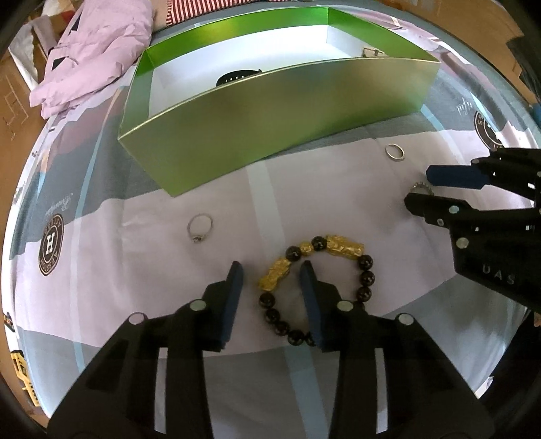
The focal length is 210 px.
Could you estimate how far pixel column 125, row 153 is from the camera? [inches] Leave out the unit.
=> 7.0
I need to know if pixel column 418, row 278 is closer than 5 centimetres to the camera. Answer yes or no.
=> No.
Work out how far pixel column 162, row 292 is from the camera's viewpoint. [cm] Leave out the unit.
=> 11.9
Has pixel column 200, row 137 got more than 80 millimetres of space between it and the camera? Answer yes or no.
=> Yes.
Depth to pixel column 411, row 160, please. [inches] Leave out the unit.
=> 5.6
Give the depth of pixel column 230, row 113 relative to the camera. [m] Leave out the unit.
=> 0.106
